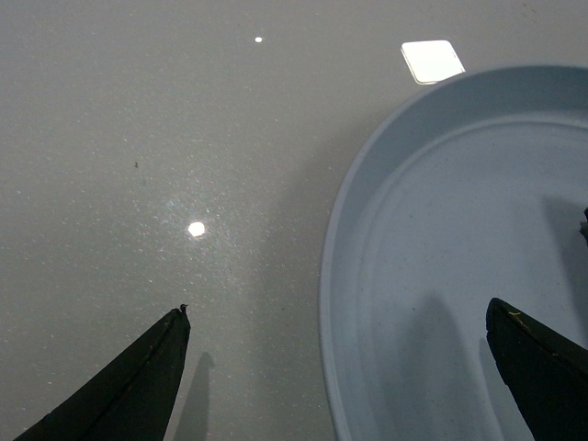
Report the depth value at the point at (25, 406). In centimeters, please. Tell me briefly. The point at (25, 406) appears at a camera distance of 10.4cm.
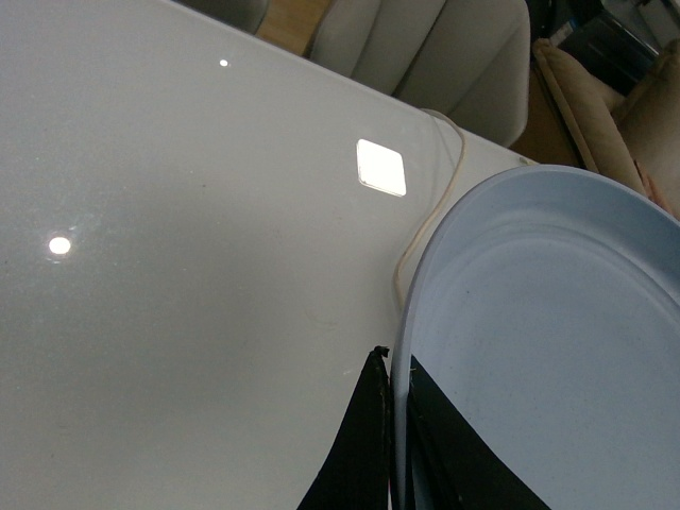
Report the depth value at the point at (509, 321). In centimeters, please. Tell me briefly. The point at (509, 321) appears at a camera distance of 14.0cm.
